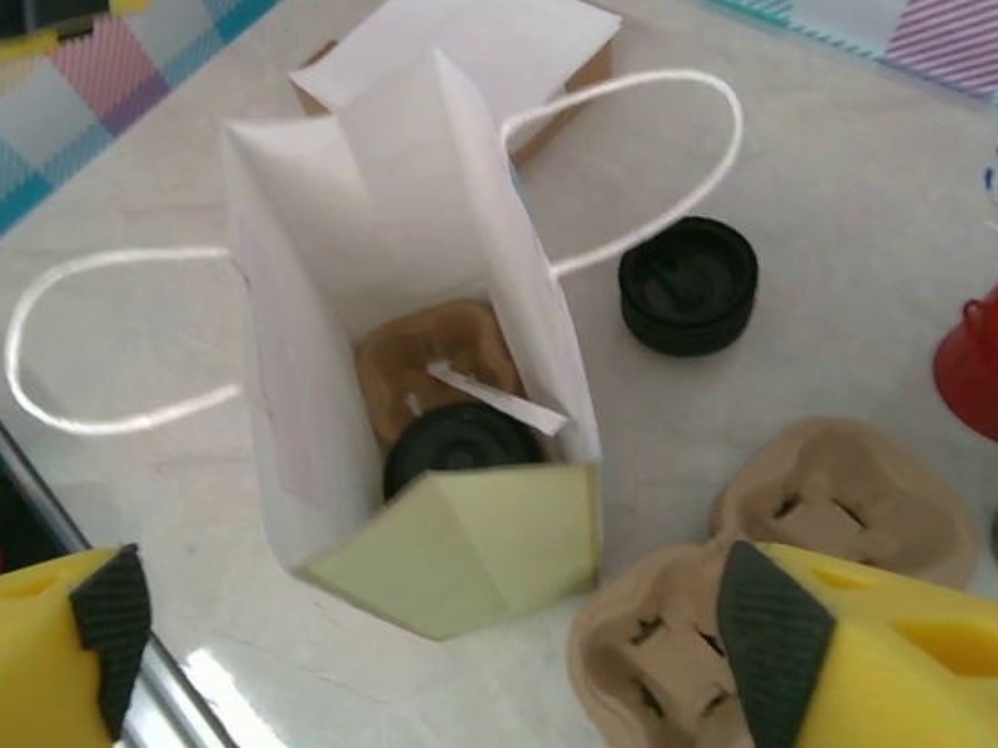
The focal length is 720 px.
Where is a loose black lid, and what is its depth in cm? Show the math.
Position in the image: (687, 284)
Endpoints: (688, 217), (688, 357)
Size in pixels = 357 − 217 = 140 px
Real size ≈ 9.8 cm
Distance from the camera = focal length × real size ÷ size in pixels = 720 × 9.8 ÷ 140 = 50.4 cm
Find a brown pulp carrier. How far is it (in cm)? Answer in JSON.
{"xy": [439, 363], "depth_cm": 54.1}
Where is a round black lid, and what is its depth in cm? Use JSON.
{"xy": [463, 444], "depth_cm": 38.1}
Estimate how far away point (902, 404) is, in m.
0.466
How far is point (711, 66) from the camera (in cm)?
63.5
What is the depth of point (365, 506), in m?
0.378
